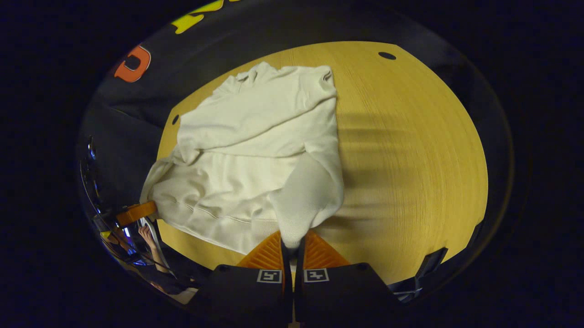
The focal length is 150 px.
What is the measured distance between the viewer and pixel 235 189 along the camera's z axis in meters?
0.27

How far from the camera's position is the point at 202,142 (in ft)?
1.05

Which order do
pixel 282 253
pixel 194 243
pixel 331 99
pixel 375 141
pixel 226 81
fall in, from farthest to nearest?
pixel 226 81 → pixel 194 243 → pixel 331 99 → pixel 375 141 → pixel 282 253

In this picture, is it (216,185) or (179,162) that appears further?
(179,162)

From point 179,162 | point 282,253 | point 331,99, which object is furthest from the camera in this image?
point 179,162

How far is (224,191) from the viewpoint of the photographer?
275 millimetres

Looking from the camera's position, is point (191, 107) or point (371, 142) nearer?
point (371, 142)

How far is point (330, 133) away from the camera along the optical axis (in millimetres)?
225

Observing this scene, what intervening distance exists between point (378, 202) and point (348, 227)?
6.3 centimetres

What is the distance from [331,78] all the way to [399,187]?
27.8 cm

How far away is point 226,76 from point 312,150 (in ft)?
1.67

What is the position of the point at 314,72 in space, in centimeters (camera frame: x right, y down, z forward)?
(5.0, -25.9, 27.5)

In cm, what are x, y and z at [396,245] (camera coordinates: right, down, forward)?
(16.6, 14.1, 15.7)

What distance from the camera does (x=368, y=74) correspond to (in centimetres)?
24.0

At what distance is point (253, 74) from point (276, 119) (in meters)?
0.24

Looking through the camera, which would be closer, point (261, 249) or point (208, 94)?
point (261, 249)

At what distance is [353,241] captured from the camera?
0.607ft

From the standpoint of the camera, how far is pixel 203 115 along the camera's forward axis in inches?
13.97

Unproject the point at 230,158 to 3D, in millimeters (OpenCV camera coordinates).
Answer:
(-133, -23, 291)

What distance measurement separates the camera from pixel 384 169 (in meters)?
0.20

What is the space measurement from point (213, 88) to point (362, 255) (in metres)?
0.69

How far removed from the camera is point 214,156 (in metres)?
0.31

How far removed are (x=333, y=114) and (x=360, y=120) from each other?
0.166ft
